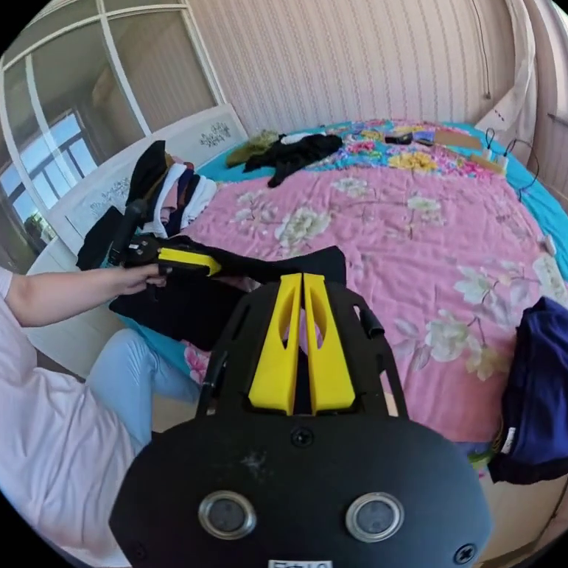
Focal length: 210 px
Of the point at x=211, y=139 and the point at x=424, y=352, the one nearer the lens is the point at x=424, y=352.
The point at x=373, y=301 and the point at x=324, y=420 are 305 mm apart.
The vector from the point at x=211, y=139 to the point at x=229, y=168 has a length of 532 mm.
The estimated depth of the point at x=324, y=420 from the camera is 48 mm.
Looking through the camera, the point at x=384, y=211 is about 455 mm away.
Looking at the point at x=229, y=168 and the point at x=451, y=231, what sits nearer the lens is the point at x=451, y=231.
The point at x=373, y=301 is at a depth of 321 mm.
